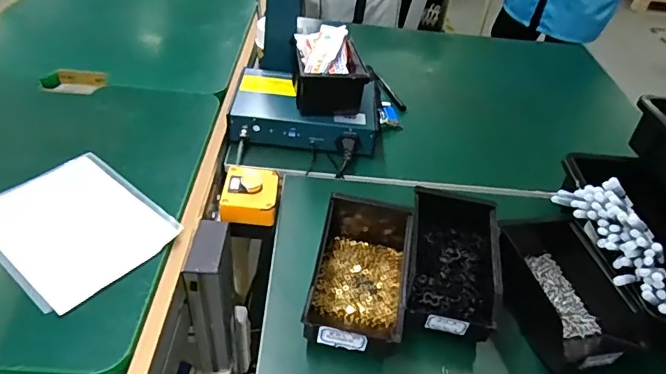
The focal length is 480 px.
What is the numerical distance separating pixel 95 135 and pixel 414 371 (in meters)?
0.520

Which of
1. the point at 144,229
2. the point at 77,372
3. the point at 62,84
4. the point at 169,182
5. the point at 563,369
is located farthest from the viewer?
the point at 62,84

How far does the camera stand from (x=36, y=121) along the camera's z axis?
2.239ft

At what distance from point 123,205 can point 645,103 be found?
0.704 metres

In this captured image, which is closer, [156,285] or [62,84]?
[156,285]

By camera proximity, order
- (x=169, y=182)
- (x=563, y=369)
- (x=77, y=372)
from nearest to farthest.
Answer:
(x=77, y=372) < (x=563, y=369) < (x=169, y=182)

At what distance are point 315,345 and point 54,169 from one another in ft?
1.340

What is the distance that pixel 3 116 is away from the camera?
0.688 meters

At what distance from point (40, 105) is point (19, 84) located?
3.46 inches

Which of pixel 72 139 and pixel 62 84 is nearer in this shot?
pixel 72 139

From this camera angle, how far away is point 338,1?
1.448m

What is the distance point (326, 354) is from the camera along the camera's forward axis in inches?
20.00

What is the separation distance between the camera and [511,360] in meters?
0.529

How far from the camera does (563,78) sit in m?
0.964

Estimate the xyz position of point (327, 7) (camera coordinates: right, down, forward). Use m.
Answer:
(-0.016, -0.545, 1.461)

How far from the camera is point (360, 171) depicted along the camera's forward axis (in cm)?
76.2

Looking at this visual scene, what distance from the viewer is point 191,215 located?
59.0 centimetres

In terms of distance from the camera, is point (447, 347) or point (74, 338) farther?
point (447, 347)

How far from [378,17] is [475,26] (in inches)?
53.82

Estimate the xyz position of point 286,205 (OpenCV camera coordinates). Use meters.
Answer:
(-0.065, 0.026, 0.672)

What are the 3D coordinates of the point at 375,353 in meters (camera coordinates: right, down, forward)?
(0.046, 0.180, 0.521)

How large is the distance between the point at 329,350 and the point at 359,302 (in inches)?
2.90

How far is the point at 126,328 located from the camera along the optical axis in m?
0.473
